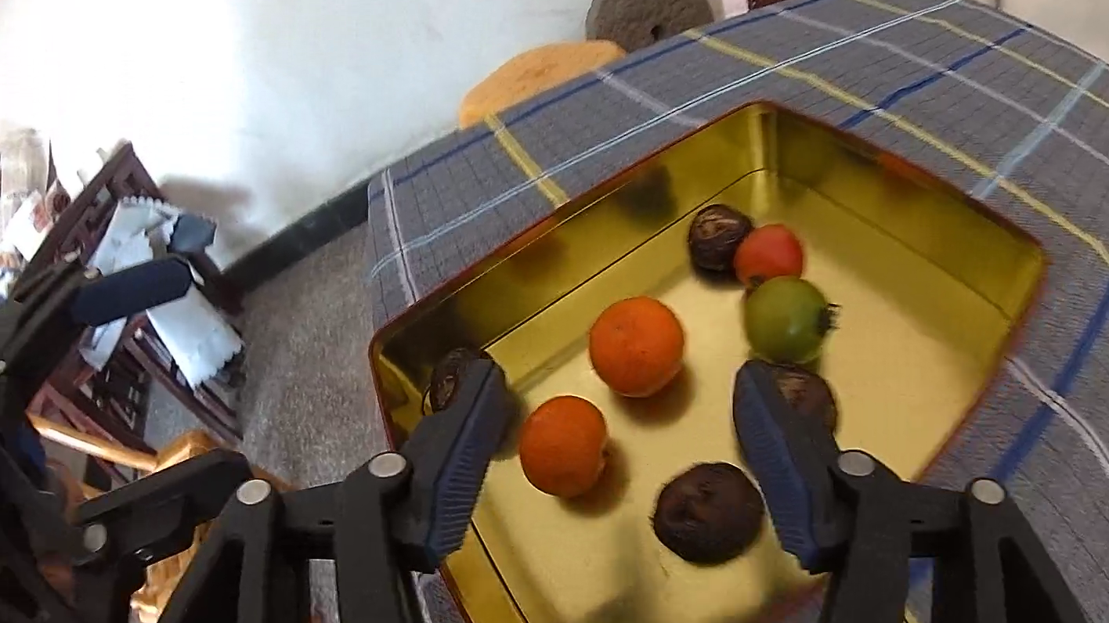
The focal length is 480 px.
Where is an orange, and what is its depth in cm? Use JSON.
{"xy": [637, 334], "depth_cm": 17.9}
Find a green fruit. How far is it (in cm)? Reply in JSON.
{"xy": [789, 316], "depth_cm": 17.0}
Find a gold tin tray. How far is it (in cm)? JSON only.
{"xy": [576, 603], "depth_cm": 13.9}
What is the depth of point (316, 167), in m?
1.420
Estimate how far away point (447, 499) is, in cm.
7.2
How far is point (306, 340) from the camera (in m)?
1.223
